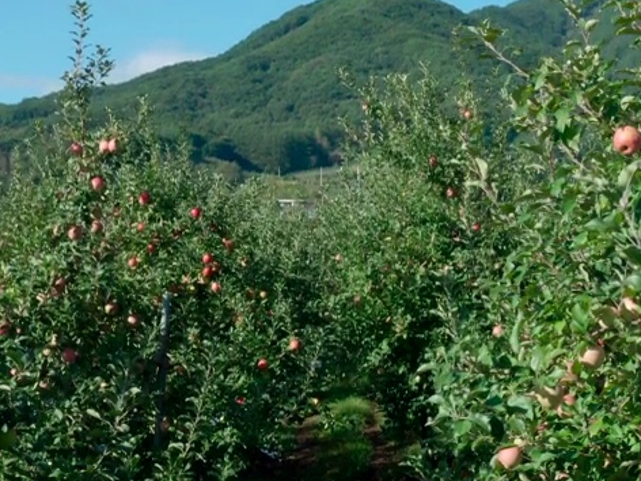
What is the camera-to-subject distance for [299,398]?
35.4 feet

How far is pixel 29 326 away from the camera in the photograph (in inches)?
275

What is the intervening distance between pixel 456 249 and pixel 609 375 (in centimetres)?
653

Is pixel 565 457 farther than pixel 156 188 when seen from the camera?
No

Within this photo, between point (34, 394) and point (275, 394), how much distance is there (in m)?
5.61

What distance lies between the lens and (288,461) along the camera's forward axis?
12.4 metres

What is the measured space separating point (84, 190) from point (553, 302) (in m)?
4.91

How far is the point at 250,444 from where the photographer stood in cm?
926

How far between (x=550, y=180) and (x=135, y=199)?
5.56 metres

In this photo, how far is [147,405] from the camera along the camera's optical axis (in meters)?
7.58

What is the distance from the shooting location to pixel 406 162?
40.1ft

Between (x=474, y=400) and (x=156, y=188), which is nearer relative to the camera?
(x=474, y=400)

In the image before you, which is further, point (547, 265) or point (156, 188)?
point (156, 188)

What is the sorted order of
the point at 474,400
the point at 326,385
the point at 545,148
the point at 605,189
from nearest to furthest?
the point at 605,189
the point at 545,148
the point at 474,400
the point at 326,385

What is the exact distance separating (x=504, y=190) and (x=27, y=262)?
15.5 ft

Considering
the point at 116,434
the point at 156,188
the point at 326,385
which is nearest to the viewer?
the point at 116,434

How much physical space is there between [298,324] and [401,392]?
1.78 metres

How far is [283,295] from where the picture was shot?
1222 centimetres

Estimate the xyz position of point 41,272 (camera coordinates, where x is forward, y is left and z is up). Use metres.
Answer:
(7.15, 1.70, -0.20)

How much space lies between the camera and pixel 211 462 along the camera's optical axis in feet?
25.0

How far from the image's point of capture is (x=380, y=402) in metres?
12.8

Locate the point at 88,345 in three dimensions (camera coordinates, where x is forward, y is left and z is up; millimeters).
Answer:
(7646, 1512, -701)

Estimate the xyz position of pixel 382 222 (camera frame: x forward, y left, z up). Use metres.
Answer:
(12.42, -0.71, 0.21)
